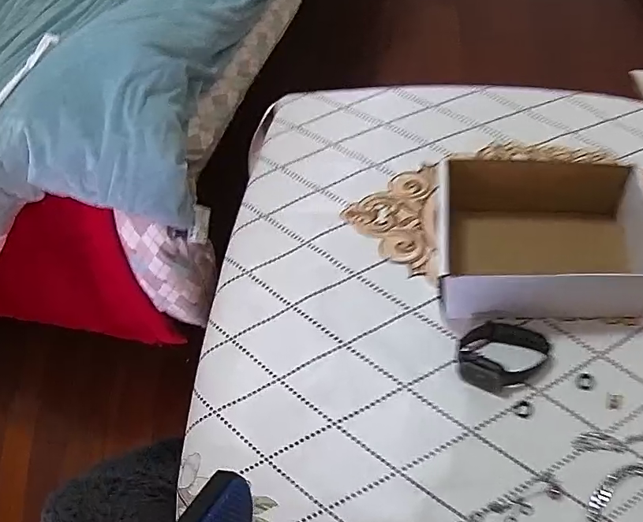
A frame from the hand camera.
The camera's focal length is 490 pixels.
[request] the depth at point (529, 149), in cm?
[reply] approx. 47.6 cm
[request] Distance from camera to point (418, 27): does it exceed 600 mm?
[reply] yes
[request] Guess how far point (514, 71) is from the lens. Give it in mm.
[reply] approx. 1246 mm
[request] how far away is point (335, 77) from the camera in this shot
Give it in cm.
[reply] approx. 136.5 cm
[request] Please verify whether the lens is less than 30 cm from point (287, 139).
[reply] no
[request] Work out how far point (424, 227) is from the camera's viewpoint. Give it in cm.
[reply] approx. 44.7 cm
